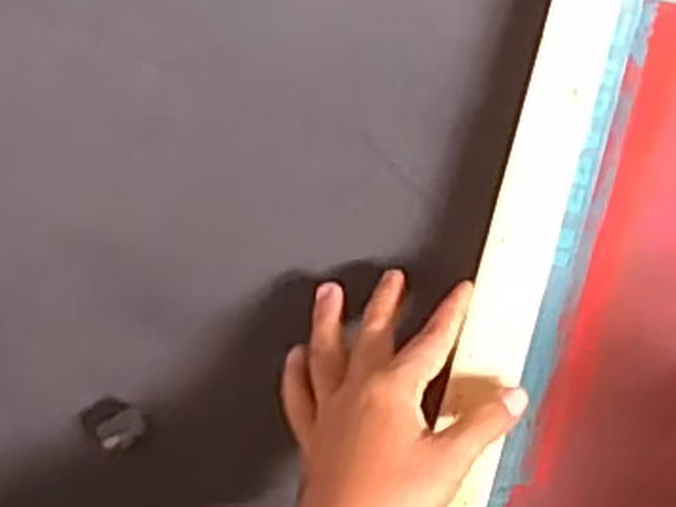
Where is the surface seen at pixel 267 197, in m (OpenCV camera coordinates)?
(-0.039, -0.033, 0.688)

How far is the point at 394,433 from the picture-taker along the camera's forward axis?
21.53 inches

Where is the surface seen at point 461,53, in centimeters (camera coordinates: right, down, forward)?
(7.8, -12.4, 67.6)

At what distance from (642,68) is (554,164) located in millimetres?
86

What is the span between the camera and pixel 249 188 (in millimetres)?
691

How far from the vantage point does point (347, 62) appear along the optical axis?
70.0 centimetres

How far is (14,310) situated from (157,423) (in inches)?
4.20

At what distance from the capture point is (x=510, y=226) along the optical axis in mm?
619

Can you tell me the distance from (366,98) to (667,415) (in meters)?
0.270

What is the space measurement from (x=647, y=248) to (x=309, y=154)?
0.216m

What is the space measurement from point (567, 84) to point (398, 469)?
0.822 feet

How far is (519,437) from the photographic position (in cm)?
61.0

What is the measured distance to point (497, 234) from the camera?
0.615 metres

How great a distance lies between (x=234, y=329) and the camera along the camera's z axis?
0.678 meters

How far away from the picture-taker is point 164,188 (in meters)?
0.699

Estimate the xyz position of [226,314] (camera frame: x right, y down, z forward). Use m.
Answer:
(-0.064, 0.038, 0.683)

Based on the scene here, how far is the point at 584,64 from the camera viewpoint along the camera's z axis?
2.098 ft
